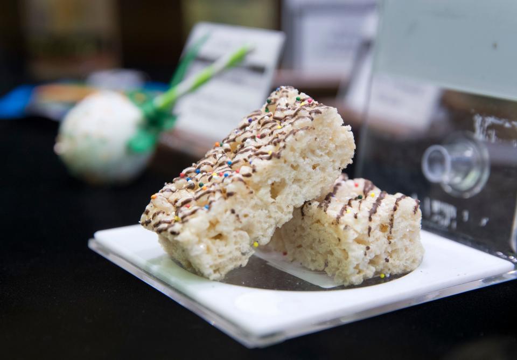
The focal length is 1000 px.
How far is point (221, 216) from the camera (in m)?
0.383
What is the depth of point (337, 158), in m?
0.403
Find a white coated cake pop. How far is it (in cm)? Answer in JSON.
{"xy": [102, 138], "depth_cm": 52.5}
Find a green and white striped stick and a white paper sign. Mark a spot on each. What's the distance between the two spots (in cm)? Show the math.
Green and white striped stick: pixel (200, 77), depth ~ 53.4 cm
White paper sign: pixel (229, 84), depth ~ 54.8 cm
Offset across the image ~ 1.5 cm
Depth offset = 54.8 - 53.4 = 1.4 cm
Total distance = sqrt(offset across the image**2 + depth offset**2) = sqrt(1.5**2 + 1.4**2) = 2.1 cm
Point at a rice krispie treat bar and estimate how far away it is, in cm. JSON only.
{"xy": [250, 184], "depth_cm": 38.7}
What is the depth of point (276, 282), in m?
0.393
